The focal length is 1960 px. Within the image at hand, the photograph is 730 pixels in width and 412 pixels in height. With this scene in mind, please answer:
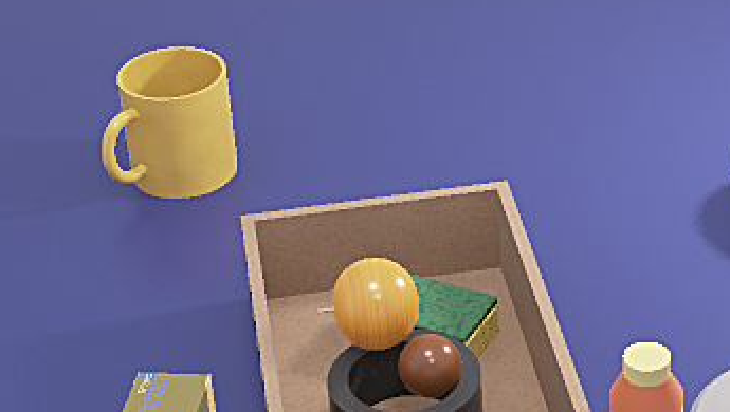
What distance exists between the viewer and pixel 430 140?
5.492 ft

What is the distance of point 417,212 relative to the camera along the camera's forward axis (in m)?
1.47

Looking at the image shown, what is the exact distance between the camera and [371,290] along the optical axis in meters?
1.31

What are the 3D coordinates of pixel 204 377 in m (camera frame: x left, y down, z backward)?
(0.090, 0.097, -1.125)

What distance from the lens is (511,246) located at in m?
1.43

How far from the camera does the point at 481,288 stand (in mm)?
1484

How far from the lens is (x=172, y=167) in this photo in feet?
5.28

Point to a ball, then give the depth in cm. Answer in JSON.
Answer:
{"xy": [430, 366], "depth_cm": 130.0}

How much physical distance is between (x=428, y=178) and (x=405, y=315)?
0.32 metres

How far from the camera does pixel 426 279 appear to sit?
1.44 metres

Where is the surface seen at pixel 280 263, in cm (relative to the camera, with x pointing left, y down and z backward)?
(6.3, 4.2, -147.7)

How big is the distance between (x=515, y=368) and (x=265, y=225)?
21.5 centimetres

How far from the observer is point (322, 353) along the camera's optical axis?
56.37 inches
